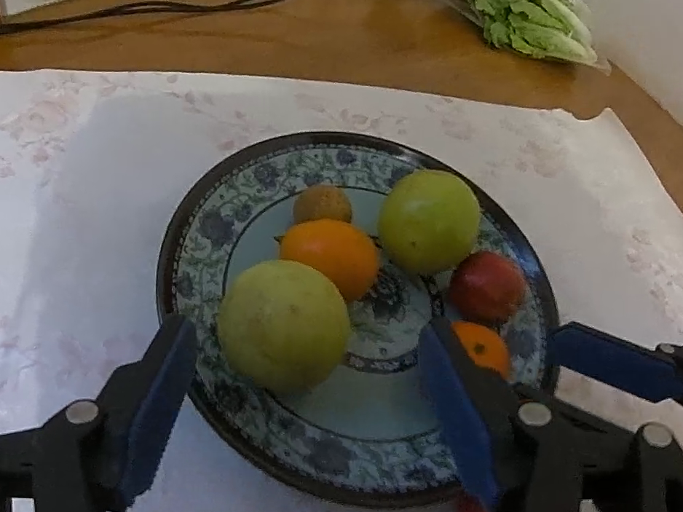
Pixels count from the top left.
To keep a tool well away from the red apple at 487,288, on which side of the big green fruit at 285,328 should it wait, right or left in the image? Answer: Left.
Moving sideways at a steady speed, the red apple would exit the picture quickest by heading which way, right or left? Answer: Right.
